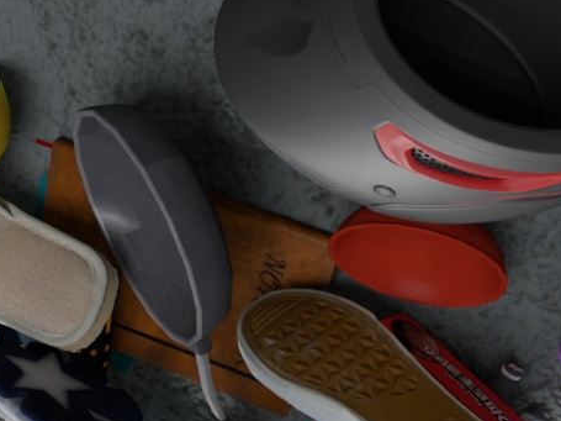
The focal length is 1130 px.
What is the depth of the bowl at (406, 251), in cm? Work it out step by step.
Edges: (327, 247), (506, 273)
Actual size ≈ 12.2 cm
Size in the image = √((506 − 327)² + (273 − 247)²) = 181 px
Depth = focal length × actual size / size in the image = 1130 × 12.2 / 181 = 76.2 cm
